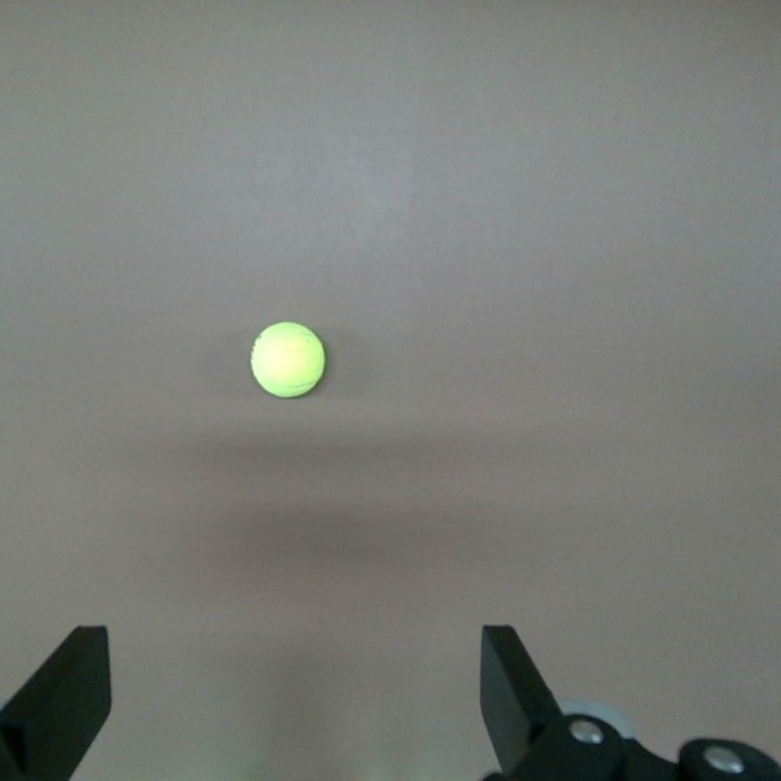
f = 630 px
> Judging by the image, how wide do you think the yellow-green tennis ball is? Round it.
Around 6 cm.
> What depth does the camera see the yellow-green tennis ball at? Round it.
Around 55 cm.
